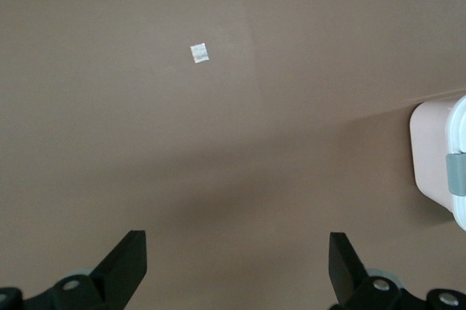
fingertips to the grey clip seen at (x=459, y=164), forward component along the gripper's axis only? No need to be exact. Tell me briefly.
Approx. 11 in.

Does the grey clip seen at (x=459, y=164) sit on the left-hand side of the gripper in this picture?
no

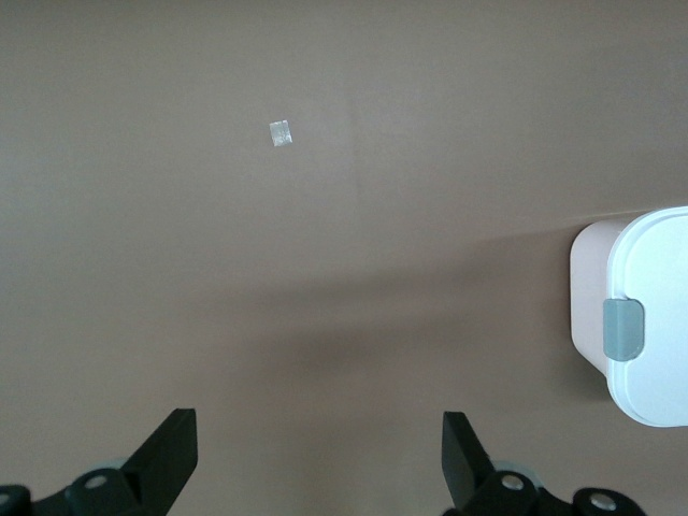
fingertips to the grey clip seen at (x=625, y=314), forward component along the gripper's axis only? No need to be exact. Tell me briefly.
Approx. 10 in.

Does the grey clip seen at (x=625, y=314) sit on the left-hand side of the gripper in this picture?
no

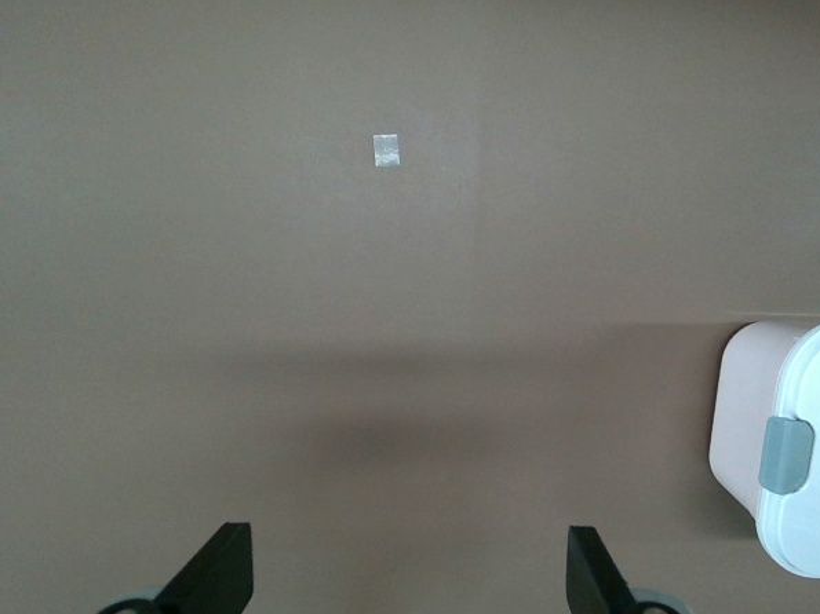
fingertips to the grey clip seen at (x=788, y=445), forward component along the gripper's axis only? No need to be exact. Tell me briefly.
Approx. 11 in.

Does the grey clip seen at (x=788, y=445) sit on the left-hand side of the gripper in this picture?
no

